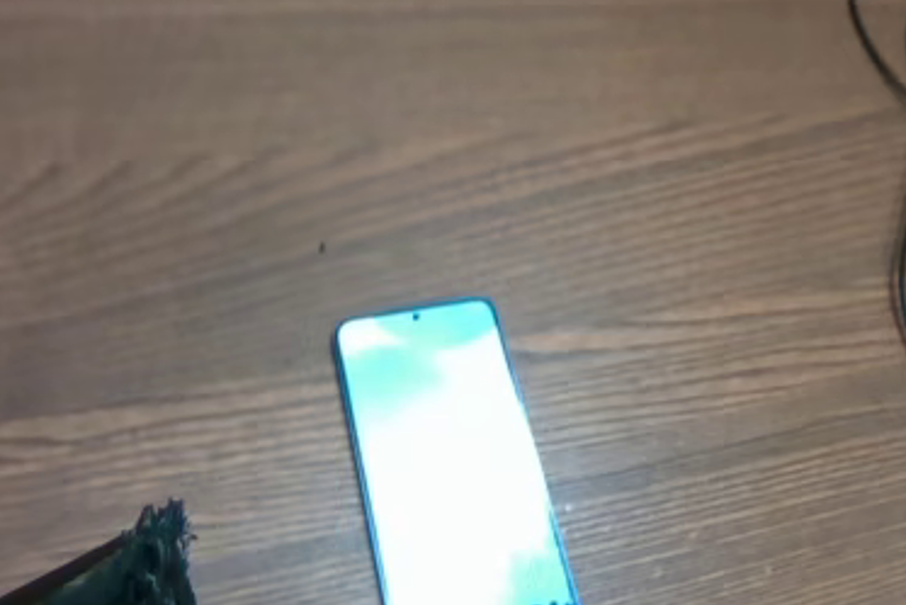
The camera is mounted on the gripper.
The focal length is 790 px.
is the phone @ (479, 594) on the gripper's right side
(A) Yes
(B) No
(B) No

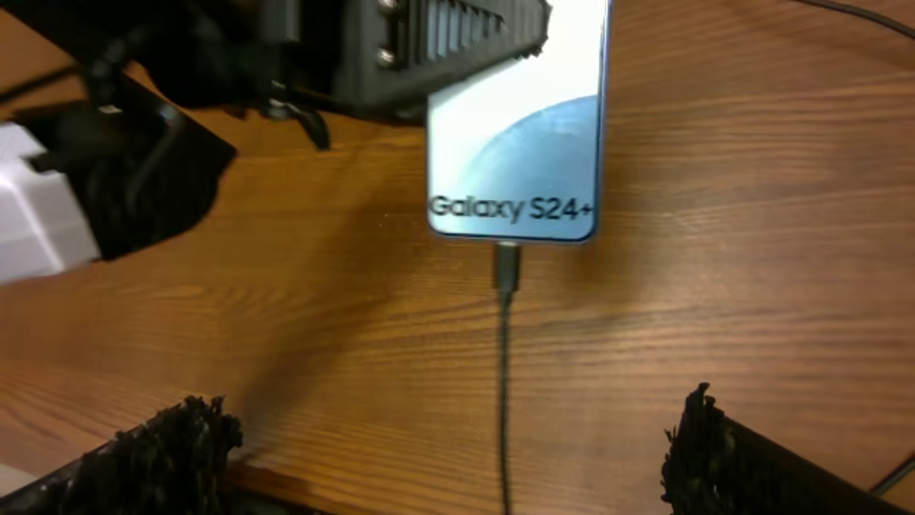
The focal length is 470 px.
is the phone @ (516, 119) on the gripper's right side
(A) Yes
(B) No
(A) Yes

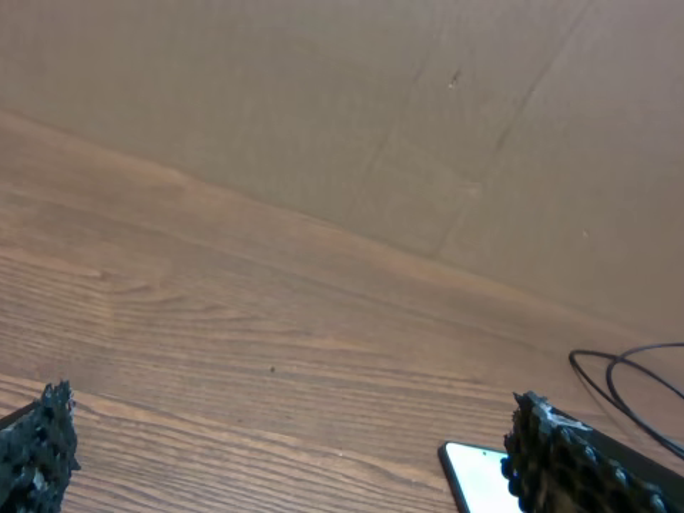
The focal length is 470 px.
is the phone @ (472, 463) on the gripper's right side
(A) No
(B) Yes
(B) Yes

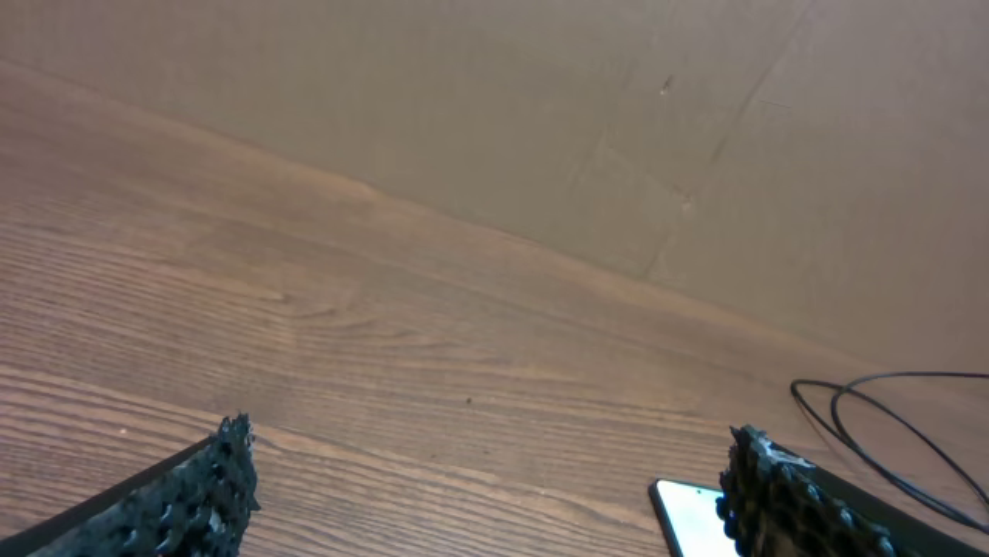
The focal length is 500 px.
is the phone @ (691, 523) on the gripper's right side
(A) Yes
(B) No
(A) Yes

